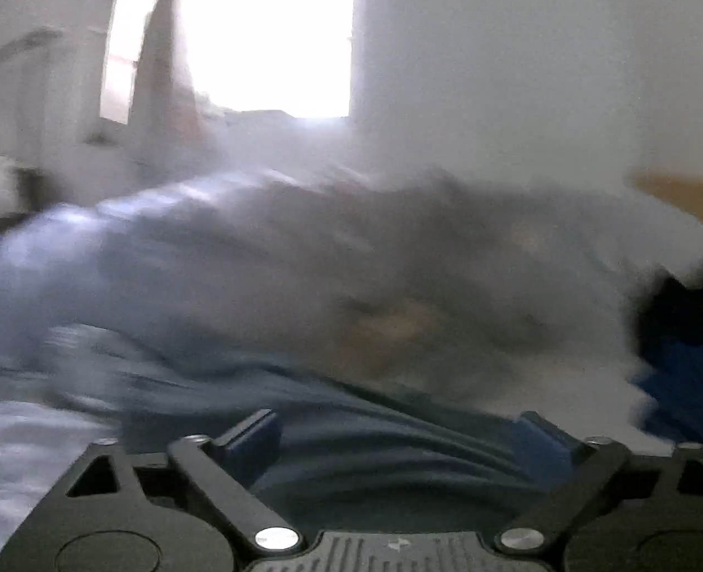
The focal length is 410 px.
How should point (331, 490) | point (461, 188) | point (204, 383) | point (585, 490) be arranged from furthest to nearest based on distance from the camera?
point (461, 188) → point (204, 383) → point (331, 490) → point (585, 490)

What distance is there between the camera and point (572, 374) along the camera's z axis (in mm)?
580

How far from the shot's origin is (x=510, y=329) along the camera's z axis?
67.2 cm

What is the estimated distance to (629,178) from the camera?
126.5 centimetres

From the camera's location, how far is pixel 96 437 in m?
0.351

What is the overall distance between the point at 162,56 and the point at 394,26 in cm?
70.9

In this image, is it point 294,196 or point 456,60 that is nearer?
point 294,196

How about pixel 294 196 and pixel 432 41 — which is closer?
pixel 294 196

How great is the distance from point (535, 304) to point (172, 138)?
3.453ft

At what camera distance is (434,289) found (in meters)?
0.597

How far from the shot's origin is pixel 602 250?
723 mm

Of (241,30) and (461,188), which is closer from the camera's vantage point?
(461,188)

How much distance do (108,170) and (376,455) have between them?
51.47 inches

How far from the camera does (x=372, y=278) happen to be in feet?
2.006

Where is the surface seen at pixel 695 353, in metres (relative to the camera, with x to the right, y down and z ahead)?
(0.602, 0.108, 0.536)

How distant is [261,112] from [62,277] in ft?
2.641

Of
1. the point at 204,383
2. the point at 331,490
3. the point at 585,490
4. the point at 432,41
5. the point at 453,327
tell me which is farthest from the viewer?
the point at 432,41

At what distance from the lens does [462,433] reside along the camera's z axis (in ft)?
1.020

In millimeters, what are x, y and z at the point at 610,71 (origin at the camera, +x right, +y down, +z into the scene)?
(915, -824, 1157)

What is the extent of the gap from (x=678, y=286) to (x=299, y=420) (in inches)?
29.27

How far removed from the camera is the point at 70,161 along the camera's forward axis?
1.134 meters

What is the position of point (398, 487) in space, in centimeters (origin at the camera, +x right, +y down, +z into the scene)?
(3.1, 14.3, 26.8)

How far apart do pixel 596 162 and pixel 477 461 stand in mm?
1362
